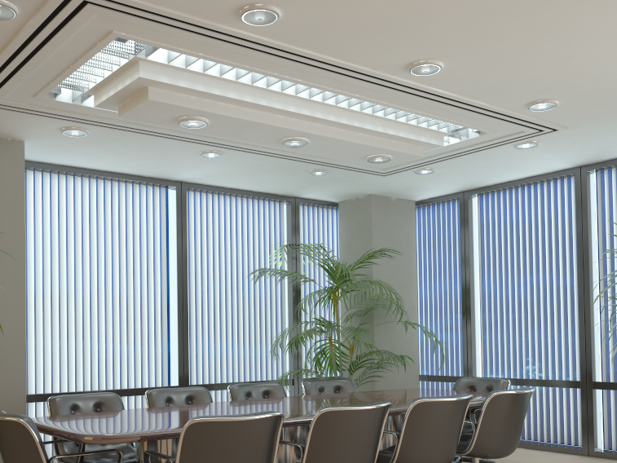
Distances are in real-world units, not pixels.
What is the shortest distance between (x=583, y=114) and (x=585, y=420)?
10.8 ft

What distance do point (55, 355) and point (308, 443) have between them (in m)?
3.68

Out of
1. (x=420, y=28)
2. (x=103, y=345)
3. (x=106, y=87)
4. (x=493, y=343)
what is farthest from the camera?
(x=493, y=343)

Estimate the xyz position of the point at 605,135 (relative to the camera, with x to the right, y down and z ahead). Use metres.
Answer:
(2.64, -0.84, 6.69)

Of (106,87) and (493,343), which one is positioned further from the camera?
(493,343)

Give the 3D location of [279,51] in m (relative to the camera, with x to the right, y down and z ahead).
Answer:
(-0.18, -1.09, 4.56)

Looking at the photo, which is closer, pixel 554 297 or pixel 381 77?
pixel 381 77

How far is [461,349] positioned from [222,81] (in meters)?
5.26

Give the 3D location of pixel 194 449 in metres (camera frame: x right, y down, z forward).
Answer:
(-0.62, 1.19, 3.79)

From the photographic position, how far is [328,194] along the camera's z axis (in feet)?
29.4

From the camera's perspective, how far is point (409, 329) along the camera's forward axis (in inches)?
361

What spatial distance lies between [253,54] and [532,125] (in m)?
2.78

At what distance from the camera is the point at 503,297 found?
8.55 metres

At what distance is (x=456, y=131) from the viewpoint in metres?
6.46

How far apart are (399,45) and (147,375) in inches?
184

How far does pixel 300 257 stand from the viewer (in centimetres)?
913

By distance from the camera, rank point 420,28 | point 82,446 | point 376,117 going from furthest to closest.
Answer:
point 376,117 → point 82,446 → point 420,28

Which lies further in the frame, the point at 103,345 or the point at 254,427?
the point at 103,345

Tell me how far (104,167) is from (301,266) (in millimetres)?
2884

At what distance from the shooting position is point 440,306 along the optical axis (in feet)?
30.4

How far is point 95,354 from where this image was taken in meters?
7.24

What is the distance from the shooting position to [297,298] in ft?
29.2

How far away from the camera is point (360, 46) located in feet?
14.9
